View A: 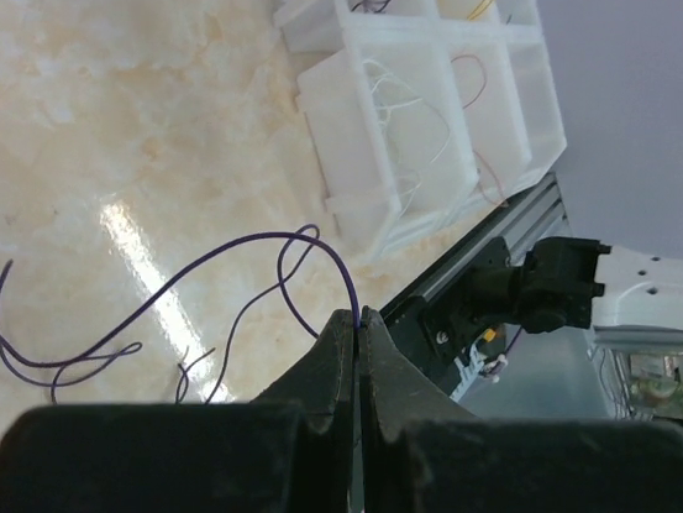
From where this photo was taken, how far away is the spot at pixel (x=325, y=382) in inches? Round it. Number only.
3

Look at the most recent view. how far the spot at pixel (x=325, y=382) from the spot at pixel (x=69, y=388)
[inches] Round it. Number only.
10

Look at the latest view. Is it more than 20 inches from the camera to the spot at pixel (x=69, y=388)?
no

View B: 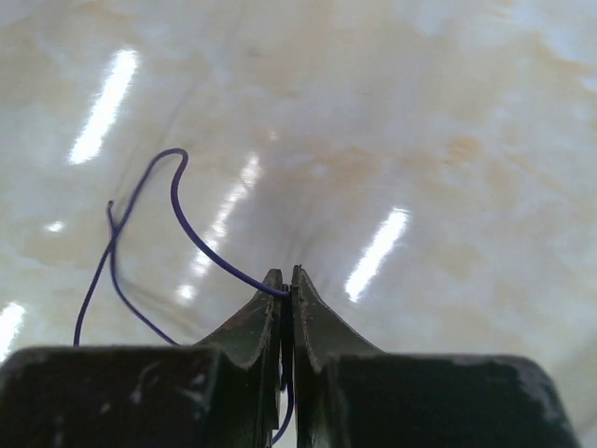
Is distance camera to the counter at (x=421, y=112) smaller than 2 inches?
no

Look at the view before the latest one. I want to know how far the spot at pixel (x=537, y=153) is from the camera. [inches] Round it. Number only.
24

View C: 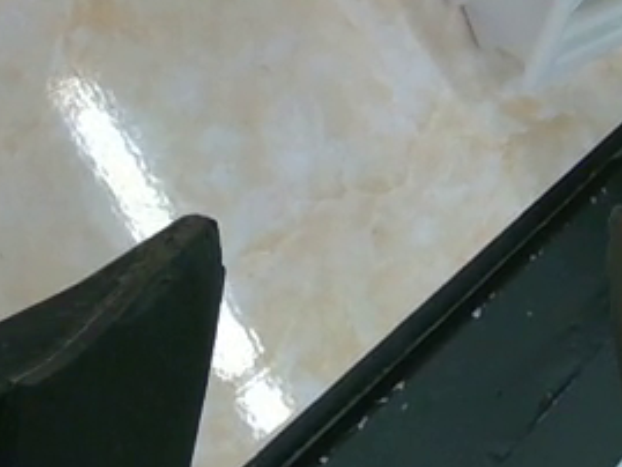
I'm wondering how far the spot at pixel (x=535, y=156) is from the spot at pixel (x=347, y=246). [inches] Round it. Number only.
5

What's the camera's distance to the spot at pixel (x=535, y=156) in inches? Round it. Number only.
18

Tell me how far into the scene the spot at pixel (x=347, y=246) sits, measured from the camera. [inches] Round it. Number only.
15

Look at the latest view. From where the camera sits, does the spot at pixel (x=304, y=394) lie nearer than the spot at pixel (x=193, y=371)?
no

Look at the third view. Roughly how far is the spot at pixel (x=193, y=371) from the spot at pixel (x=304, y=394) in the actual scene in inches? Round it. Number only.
10

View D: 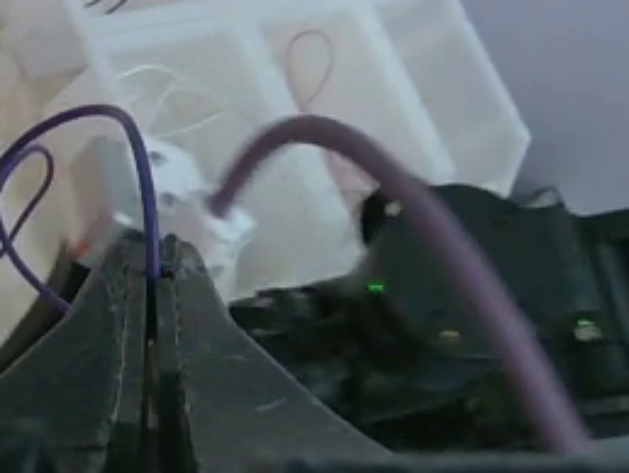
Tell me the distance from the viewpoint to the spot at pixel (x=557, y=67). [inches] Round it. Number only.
33

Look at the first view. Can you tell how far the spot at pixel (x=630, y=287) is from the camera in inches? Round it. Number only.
16

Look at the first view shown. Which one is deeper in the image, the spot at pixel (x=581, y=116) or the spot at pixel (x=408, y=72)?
spot at pixel (x=581, y=116)

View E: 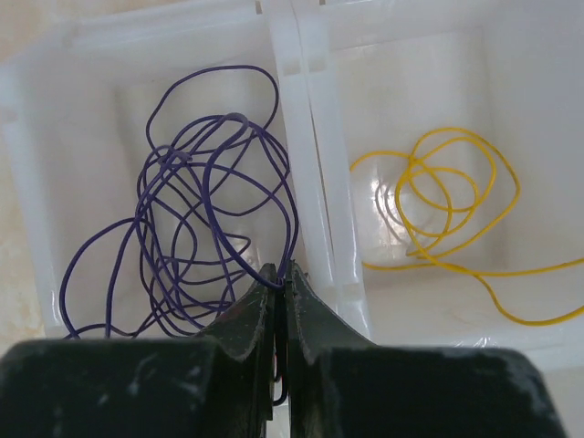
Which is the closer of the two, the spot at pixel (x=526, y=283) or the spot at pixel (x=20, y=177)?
spot at pixel (x=20, y=177)

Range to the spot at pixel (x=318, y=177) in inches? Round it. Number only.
5

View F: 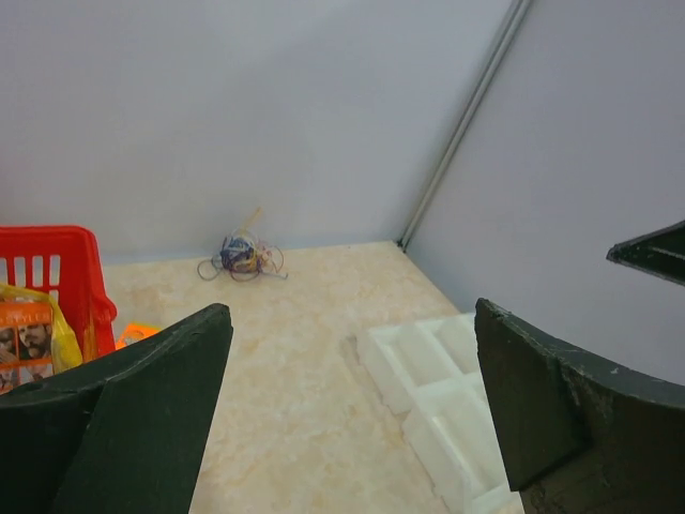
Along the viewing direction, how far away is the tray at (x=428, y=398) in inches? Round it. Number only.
26

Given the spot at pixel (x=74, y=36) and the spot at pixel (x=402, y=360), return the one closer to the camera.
spot at pixel (x=74, y=36)

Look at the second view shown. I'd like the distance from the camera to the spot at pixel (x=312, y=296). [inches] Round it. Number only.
4

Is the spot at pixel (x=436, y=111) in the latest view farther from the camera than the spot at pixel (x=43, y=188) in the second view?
yes

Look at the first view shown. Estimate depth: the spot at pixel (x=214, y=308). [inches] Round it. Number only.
14

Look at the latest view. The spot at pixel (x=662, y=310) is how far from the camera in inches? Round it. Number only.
30

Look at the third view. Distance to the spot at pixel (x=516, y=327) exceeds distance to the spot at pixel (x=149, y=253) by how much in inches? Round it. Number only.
12

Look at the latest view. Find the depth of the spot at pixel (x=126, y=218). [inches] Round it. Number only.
29

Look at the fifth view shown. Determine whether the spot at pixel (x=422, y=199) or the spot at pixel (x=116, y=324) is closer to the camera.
spot at pixel (x=116, y=324)

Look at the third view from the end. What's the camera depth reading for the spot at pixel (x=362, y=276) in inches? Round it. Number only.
12

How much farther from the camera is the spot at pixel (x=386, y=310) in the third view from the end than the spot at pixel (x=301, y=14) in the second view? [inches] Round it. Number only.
6

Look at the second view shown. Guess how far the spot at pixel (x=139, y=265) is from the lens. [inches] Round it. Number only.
6

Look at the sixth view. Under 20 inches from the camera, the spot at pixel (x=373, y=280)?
no

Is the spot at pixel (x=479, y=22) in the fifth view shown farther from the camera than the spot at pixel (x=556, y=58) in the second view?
yes

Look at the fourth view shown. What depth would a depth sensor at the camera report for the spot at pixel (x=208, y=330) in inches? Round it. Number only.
4

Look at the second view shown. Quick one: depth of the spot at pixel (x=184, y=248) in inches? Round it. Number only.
6

